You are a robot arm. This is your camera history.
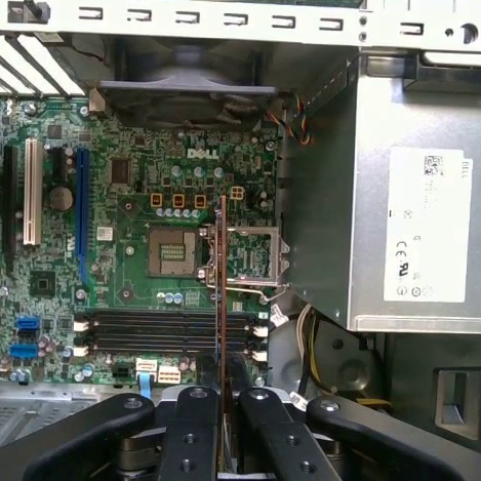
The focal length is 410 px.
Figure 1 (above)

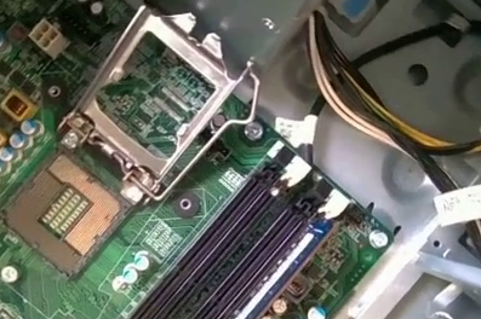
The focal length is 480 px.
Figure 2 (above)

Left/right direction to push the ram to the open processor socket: left.
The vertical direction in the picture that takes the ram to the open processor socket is up.
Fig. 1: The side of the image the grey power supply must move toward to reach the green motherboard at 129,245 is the left.
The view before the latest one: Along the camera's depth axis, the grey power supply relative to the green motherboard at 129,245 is closer.
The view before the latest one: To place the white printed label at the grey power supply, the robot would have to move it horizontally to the left in the image.
